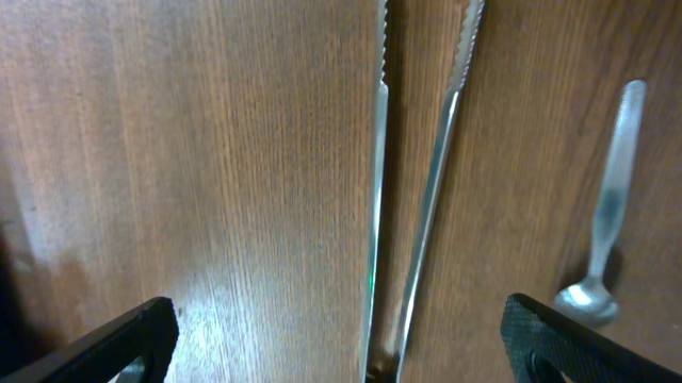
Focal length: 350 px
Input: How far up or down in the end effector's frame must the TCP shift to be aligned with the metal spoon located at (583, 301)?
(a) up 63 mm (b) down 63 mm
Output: b
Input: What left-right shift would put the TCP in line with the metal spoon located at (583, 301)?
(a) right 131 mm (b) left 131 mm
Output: a
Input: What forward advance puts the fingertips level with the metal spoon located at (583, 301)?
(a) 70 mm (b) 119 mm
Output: a
